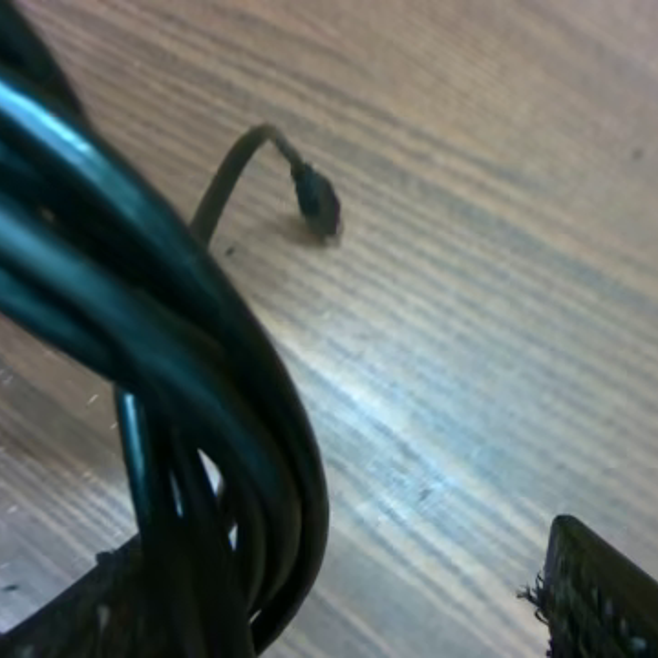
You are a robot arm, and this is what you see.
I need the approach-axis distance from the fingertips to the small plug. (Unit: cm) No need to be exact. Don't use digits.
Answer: Eighteen centimetres
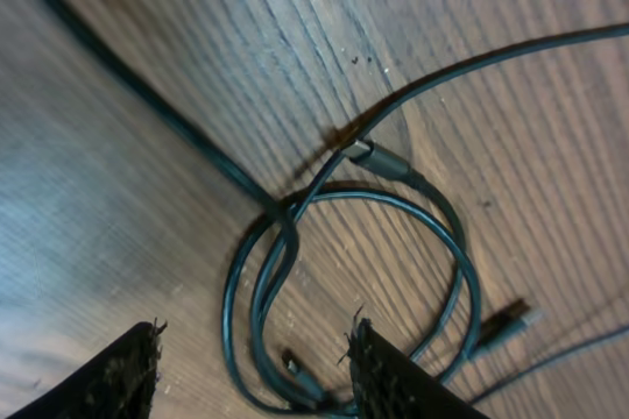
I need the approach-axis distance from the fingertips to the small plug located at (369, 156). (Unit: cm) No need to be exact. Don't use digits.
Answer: Seven centimetres
